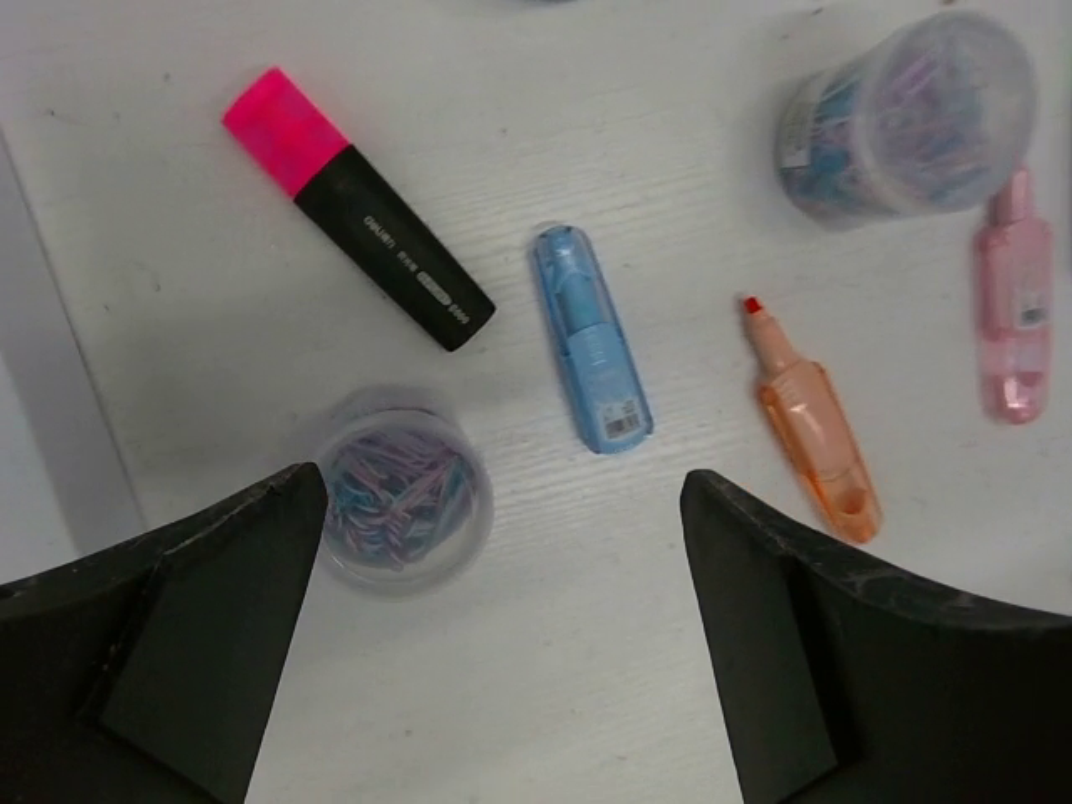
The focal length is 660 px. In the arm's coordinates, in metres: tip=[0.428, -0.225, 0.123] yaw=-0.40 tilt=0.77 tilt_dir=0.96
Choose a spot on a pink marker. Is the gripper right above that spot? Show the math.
Pink marker: at (1017, 238)
Spot straight below the gripper: (458, 418)
Gap right in the image ~ 0.223 m
Gap up in the image ~ 0.068 m
Image right, in the arm's axes = (cos(yaw), sin(yaw)) = (cos(-0.40), sin(-0.40)) = (0.921, -0.389)
Image up, in the arm's axes = (-sin(yaw), cos(yaw)) = (0.389, 0.921)
Move = gap right * image right + gap up * image up = 0.223 * (0.921, -0.389) + 0.068 * (0.389, 0.921) = (0.232, -0.024) m
New position = tip + move = (0.428, -0.225) + (0.232, -0.024) = (0.660, -0.249) m
Distance to move = sqrt(0.232**2 + (-0.024)**2) = 0.233 m
Lined up (within 0.02 m)? 0.233 >= 0.02, so no
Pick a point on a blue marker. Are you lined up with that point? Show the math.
Blue marker: at (612, 411)
Spot straight below the gripper: (458, 418)
Gap right in the image ~ 0.055 m
Gap up in the image ~ 0.003 m
Image right, in the arm's axes = (cos(yaw), sin(yaw)) = (cos(-0.40), sin(-0.40)) = (0.921, -0.389)
Image up, in the arm's axes = (-sin(yaw), cos(yaw)) = (0.389, 0.921)
Move = gap right * image right + gap up * image up = 0.055 * (0.921, -0.389) + 0.003 * (0.389, 0.921) = (0.052, -0.019) m
New position = tip + move = (0.428, -0.225) + (0.052, -0.019) = (0.480, -0.244) m
Distance to move = sqrt(0.052**2 + (-0.019)**2) = 0.055 m
Lined up (within 0.02 m)? 0.055 >= 0.02, so no
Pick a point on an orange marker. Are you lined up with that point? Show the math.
Orange marker: at (798, 397)
Spot straight below the gripper: (458, 418)
Gap right in the image ~ 0.132 m
Gap up in the image ~ 0.006 m
Image right, in the arm's axes = (cos(yaw), sin(yaw)) = (cos(-0.40), sin(-0.40)) = (0.921, -0.389)
Image up, in the arm's axes = (-sin(yaw), cos(yaw)) = (0.389, 0.921)
Move = gap right * image right + gap up * image up = 0.132 * (0.921, -0.389) + 0.006 * (0.389, 0.921) = (0.124, -0.046) m
New position = tip + move = (0.428, -0.225) + (0.124, -0.046) = (0.552, -0.271) m
Distance to move = sqrt(0.124**2 + (-0.046)**2) = 0.132 m
Lined up (within 0.02 m)? 0.132 >= 0.02, so no
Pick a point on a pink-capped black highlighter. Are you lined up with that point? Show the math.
Pink-capped black highlighter: at (285, 133)
Spot straight below the gripper: (458, 418)
Gap right in the image ~ -0.054 m
Gap up in the image ~ 0.095 m
Image right, in the arm's axes = (cos(yaw), sin(yaw)) = (cos(-0.40), sin(-0.40)) = (0.921, -0.389)
Image up, in the arm's axes = (-sin(yaw), cos(yaw)) = (0.389, 0.921)
Move = gap right * image right + gap up * image up = -0.054 * (0.921, -0.389) + 0.095 * (0.389, 0.921) = (-0.013, 0.109) m
New position = tip + move = (0.428, -0.225) + (-0.013, 0.109) = (0.415, -0.116) m
Distance to move = sqrt((-0.013)**2 + 0.109**2) = 0.110 m
Lined up (within 0.02 m)? 0.110 >= 0.02, so no
